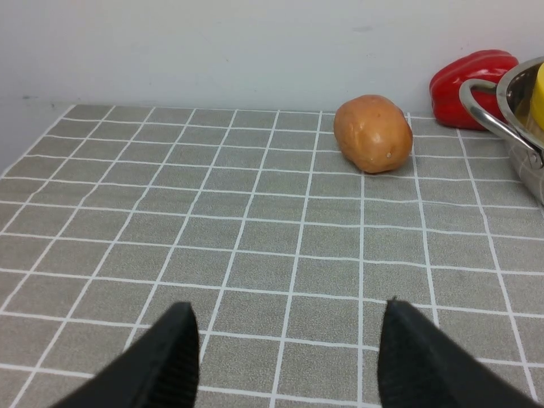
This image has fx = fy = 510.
Find the real distance, not the image one, between the spot at (95, 79) and the spot at (354, 219).
(A) 36.2 centimetres
(B) 22.3 centimetres
A
Depth reading at the spot at (95, 79)?
(A) 96.6 centimetres
(B) 36.3 centimetres
(C) 59.3 centimetres
C
So which is further, the spot at (525, 340) or the spot at (128, 59)?
(A) the spot at (525, 340)
(B) the spot at (128, 59)
B
